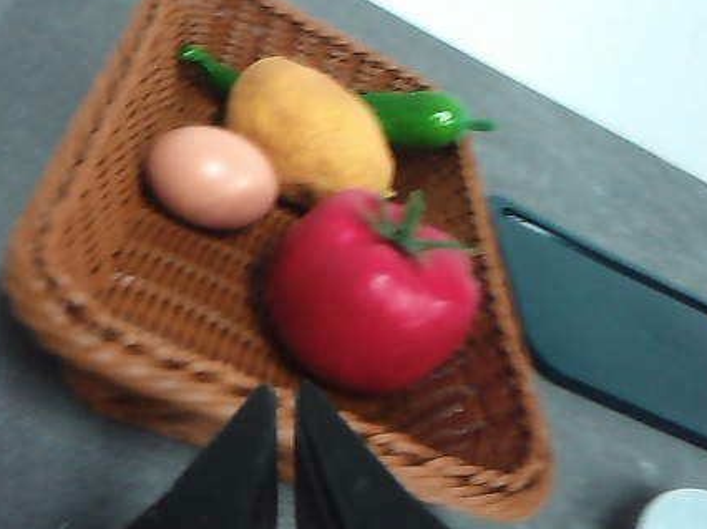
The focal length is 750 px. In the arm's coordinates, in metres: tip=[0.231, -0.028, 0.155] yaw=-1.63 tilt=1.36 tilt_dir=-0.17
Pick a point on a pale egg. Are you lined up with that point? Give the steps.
Pale egg: at (213, 174)
Going straight down, the gripper lands: below the picture
Offset right in the picture ~ 0.002 m
Offset up in the picture ~ 0.190 m
Picture right, in the arm's axes = (cos(yaw), sin(yaw)) = (cos(-1.63), sin(-1.63)) = (-0.059, -0.998)
Picture up, in the arm's axes = (-sin(yaw), cos(yaw)) = (0.998, -0.059)
Move = offset right * picture right + offset up * picture up = 0.002 * (-0.059, -0.998) + 0.190 * (0.998, -0.059) = (0.190, -0.013) m
Goal = tip + move = (0.231, -0.028) + (0.190, -0.013) = (0.421, -0.041) m
Distance to move = sqrt(0.190**2 + (-0.013)**2) = 0.190 m
Lined up (within 0.02 m)? 0.190 >= 0.02, so no
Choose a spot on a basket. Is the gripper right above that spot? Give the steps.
Basket: at (93, 276)
Going straight down, the gripper lands: below the picture
Offset right in the picture ~ -0.028 m
Offset up in the picture ~ 0.138 m
Picture right, in the arm's axes = (cos(yaw), sin(yaw)) = (cos(-1.63), sin(-1.63)) = (-0.059, -0.998)
Picture up, in the arm's axes = (-sin(yaw), cos(yaw)) = (0.998, -0.059)
Move = offset right * picture right + offset up * picture up = -0.028 * (-0.059, -0.998) + 0.138 * (0.998, -0.059) = (0.139, 0.020) m
Goal = tip + move = (0.231, -0.028) + (0.139, 0.020) = (0.370, -0.008) m
Distance to move = sqrt(0.139**2 + 0.020**2) = 0.140 m
Lined up (within 0.02 m)? 0.140 >= 0.02, so no
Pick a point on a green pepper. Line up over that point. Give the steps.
Green pepper: at (415, 116)
Going straight down, the gripper lands: below the picture
Offset right in the picture ~ 0.103 m
Offset up in the picture ~ 0.291 m
Picture right, in the arm's axes = (cos(yaw), sin(yaw)) = (cos(-1.63), sin(-1.63)) = (-0.059, -0.998)
Picture up, in the arm's axes = (-sin(yaw), cos(yaw)) = (0.998, -0.059)
Move = offset right * picture right + offset up * picture up = 0.103 * (-0.059, -0.998) + 0.291 * (0.998, -0.059) = (0.284, -0.120) m
Goal = tip + move = (0.231, -0.028) + (0.284, -0.120) = (0.515, -0.148) m
Distance to move = sqrt(0.284**2 + (-0.120)**2) = 0.308 m
Already lined up (within 0.02 m)? 0.308 >= 0.02, so no
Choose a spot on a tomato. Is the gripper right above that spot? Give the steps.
Tomato: at (374, 294)
Going straight down, the gripper lands: below the picture
Offset right in the picture ~ 0.062 m
Offset up in the picture ~ 0.122 m
Picture right, in the arm's axes = (cos(yaw), sin(yaw)) = (cos(-1.63), sin(-1.63)) = (-0.059, -0.998)
Picture up, in the arm's axes = (-sin(yaw), cos(yaw)) = (0.998, -0.059)
Move = offset right * picture right + offset up * picture up = 0.062 * (-0.059, -0.998) + 0.122 * (0.998, -0.059) = (0.118, -0.069) m
Goal = tip + move = (0.231, -0.028) + (0.118, -0.069) = (0.349, -0.097) m
Distance to move = sqrt(0.118**2 + (-0.069)**2) = 0.137 m
Lined up (within 0.02 m)? 0.137 >= 0.02, so no
